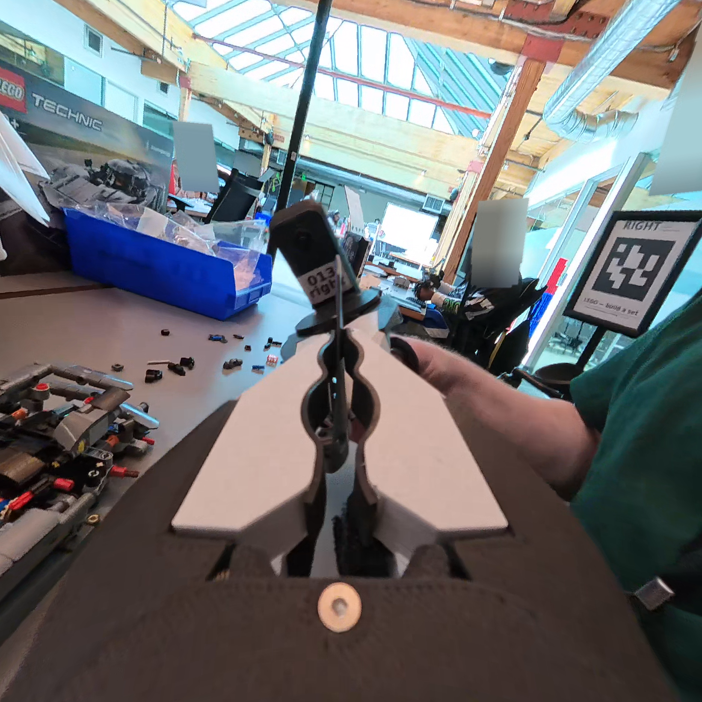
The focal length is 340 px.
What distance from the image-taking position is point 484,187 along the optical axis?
3787 mm

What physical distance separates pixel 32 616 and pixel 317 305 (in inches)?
9.94

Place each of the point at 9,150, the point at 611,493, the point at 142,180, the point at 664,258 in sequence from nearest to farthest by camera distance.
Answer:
the point at 611,493
the point at 9,150
the point at 142,180
the point at 664,258

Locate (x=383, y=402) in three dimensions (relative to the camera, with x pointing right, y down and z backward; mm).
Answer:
(9, 14, -93)

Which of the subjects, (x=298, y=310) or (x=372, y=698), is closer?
(x=372, y=698)

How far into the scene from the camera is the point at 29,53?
509.3cm

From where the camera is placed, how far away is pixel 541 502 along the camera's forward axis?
2.66 inches

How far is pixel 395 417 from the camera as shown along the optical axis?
0.088m

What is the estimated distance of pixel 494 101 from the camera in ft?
16.324

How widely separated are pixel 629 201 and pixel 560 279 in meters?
1.037

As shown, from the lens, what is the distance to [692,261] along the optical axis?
10.832 ft

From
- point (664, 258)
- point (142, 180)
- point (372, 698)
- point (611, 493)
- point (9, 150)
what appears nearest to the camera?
point (372, 698)

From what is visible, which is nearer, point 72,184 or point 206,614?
point 206,614

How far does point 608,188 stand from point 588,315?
4.635 metres

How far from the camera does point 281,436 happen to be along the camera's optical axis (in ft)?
0.267

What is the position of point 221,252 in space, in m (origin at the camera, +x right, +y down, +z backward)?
(-0.265, -0.198, -0.706)

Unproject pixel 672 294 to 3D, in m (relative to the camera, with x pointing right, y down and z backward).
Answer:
(2.900, -0.501, -3.236)

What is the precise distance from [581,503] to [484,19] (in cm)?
477.0

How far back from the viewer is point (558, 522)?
6.4 centimetres

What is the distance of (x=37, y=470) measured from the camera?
0.574ft

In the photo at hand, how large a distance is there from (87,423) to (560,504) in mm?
237

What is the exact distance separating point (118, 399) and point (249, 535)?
212mm
